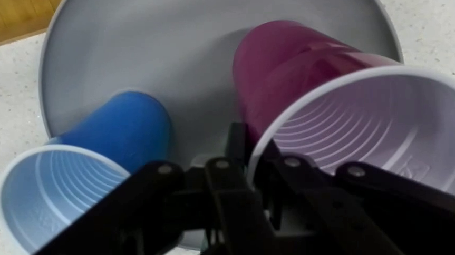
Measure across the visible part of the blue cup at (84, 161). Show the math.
True size ≈ 13.3 cm
Edge pixels: (2, 221), (162, 106)
Size in the image = √((162 − 2)² + (221 − 106)²) = 197 px
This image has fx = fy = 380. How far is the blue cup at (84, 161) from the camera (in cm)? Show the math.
Distance = focal length × true size / size in the image = 380 × 13.3 / 197 = 25.7 cm
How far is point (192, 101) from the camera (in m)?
0.298
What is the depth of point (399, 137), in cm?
18.4
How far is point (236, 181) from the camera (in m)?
0.114
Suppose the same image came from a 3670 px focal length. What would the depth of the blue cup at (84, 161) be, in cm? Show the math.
Distance = focal length × true size / size in the image = 3670 × 13.3 / 197 = 247.8 cm
